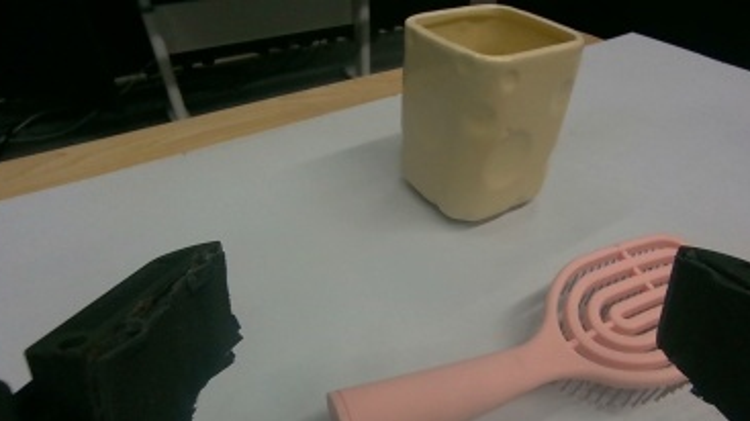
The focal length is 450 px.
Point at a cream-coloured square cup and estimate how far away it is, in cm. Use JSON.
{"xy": [487, 109], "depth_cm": 23.3}
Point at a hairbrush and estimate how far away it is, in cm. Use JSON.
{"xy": [522, 358], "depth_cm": 19.3}
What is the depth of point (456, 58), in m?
0.225
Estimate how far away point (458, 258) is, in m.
0.272
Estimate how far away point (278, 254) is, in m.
0.269
